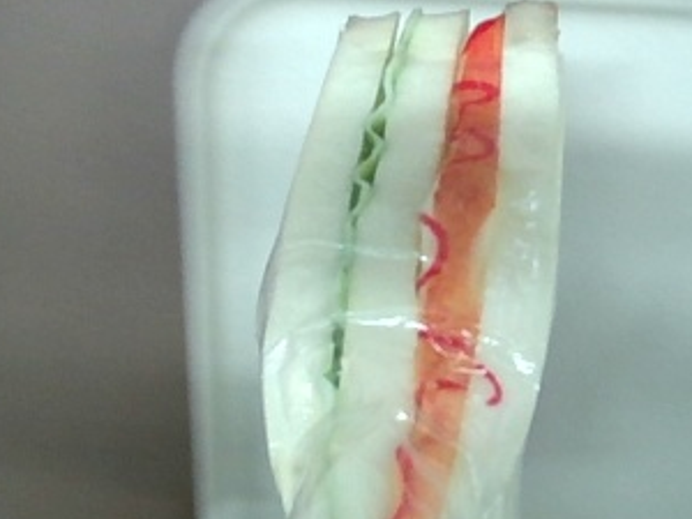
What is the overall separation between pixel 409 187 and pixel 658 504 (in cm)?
20.3

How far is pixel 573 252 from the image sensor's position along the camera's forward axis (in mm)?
286

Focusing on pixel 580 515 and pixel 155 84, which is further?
pixel 580 515

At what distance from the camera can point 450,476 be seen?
137 millimetres

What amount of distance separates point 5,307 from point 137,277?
47mm

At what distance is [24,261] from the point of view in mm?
312

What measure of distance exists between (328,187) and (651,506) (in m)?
0.206

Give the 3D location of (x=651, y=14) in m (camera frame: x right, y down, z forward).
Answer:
(0.093, -0.074, 0.262)

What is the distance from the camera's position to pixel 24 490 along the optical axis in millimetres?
338

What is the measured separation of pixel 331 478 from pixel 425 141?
0.219 ft

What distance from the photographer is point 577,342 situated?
29.4 cm

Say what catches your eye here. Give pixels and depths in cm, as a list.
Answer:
- sandwich (416, 324): 14.8 cm

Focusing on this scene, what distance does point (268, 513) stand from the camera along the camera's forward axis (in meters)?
0.326

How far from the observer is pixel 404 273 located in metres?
0.154

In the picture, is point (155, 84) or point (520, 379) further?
point (155, 84)

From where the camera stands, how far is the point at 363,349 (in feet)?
0.486

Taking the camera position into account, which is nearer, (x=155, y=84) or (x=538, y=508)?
(x=155, y=84)

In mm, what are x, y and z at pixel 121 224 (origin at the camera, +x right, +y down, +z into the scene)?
(-72, -11, 304)
